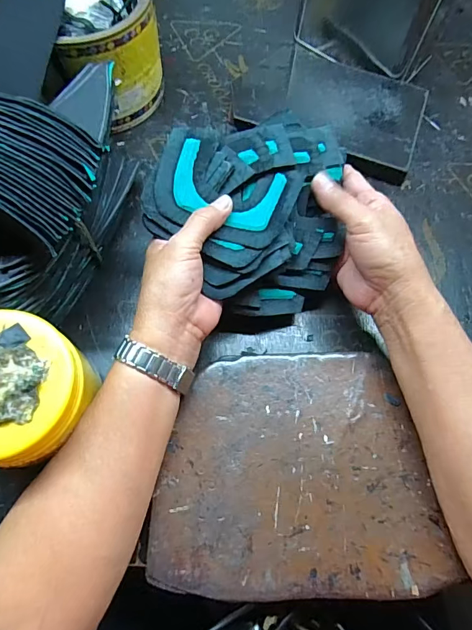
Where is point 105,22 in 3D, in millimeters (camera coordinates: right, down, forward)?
(-123, -277, 383)

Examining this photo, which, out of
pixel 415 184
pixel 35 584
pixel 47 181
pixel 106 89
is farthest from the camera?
pixel 415 184

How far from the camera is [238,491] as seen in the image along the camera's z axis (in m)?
0.30

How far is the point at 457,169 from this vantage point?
0.45 meters

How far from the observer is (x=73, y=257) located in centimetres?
33.1

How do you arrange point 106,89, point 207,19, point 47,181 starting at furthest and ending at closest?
point 207,19
point 106,89
point 47,181

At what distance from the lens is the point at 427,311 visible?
29.1 cm

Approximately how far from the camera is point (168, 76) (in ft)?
1.58

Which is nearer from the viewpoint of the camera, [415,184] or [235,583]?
[235,583]

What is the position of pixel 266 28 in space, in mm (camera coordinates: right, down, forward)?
(40, -371, 524)

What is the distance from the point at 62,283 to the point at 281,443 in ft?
0.70

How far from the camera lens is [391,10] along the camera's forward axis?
0.51 metres

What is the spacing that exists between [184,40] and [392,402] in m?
0.49

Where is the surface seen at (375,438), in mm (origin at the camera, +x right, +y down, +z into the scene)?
(110, 97, 320)

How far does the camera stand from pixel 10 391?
24.3cm

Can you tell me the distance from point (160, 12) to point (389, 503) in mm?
614

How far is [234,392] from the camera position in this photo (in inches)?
12.92

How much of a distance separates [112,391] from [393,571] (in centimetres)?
23.4

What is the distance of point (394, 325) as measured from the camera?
0.31 meters

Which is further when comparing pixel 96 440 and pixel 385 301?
pixel 385 301

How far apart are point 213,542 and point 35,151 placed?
0.30 metres

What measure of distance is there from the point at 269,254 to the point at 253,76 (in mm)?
269

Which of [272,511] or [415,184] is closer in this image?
[272,511]
